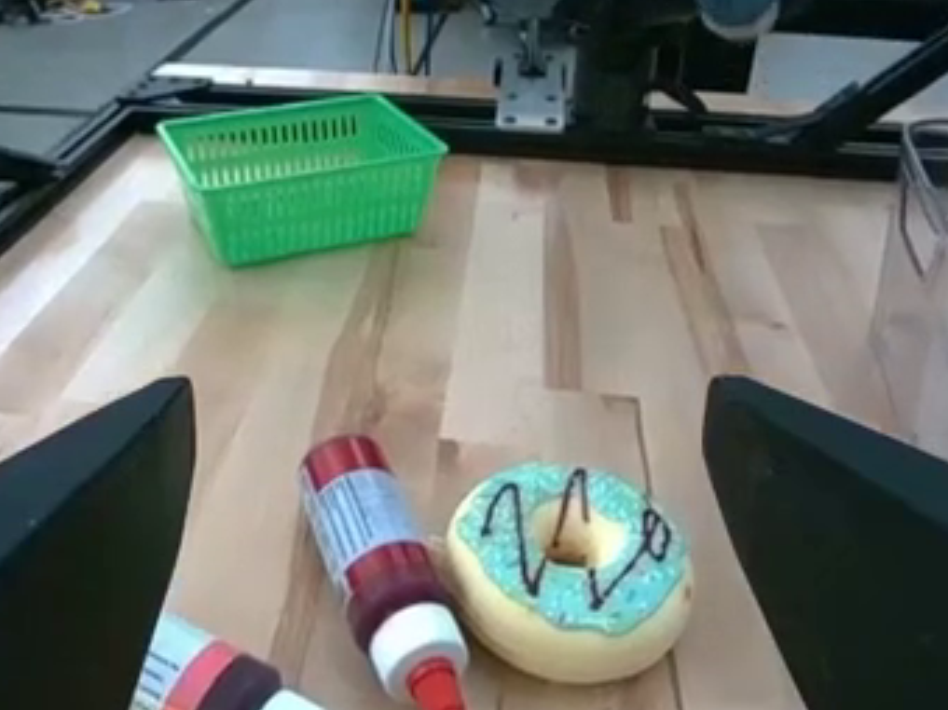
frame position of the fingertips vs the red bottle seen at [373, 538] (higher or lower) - Higher
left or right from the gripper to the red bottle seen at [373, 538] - Left
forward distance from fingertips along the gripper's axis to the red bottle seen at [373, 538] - 15.0 centimeters
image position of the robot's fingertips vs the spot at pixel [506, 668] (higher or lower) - Higher
